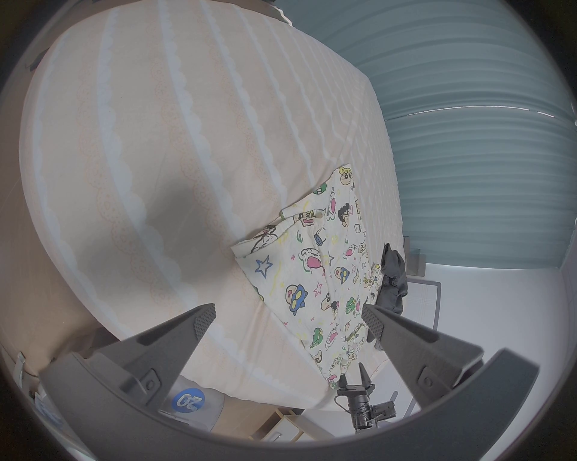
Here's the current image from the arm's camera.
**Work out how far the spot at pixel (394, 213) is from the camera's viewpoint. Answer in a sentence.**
Looking through the camera, the spot at pixel (394, 213) is about 89.4 centimetres away.

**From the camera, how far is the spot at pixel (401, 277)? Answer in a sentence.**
The camera is separated from the spot at pixel (401, 277) by 67.7 centimetres.

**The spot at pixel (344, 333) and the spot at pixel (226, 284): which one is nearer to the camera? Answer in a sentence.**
Comparing how far the spot at pixel (344, 333) and the spot at pixel (226, 284) are from the camera, the nearer is the spot at pixel (226, 284).

